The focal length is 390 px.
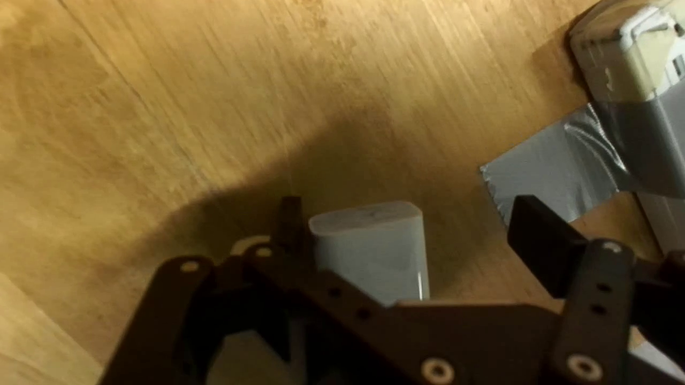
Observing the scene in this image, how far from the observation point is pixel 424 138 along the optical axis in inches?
6.38

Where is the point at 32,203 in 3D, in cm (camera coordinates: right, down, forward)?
(-11.4, 0.3, 14.4)

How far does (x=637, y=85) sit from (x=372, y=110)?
97 millimetres

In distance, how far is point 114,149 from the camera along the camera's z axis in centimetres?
14.5

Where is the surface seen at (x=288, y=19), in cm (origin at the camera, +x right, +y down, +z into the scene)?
(-2.0, -6.5, 14.6)

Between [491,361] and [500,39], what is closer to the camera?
[491,361]

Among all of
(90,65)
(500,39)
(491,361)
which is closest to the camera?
(491,361)

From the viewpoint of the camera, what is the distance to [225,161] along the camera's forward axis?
15.2cm

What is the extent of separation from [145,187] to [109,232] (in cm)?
2.2

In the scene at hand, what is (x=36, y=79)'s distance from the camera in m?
0.136

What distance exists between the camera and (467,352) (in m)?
0.080

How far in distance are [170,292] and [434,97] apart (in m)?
0.120

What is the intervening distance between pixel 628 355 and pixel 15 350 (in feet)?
0.666

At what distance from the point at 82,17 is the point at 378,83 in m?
0.106

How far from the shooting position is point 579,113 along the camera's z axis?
0.169 meters

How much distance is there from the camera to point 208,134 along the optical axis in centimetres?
14.9

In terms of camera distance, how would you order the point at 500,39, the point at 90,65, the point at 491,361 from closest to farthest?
the point at 491,361, the point at 90,65, the point at 500,39

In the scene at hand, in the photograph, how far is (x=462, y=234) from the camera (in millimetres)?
177

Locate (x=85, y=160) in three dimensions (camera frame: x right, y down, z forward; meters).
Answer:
(-0.095, -0.012, 0.144)

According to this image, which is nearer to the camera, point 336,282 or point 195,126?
point 336,282

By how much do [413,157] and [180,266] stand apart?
100mm

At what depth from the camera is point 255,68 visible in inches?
5.77
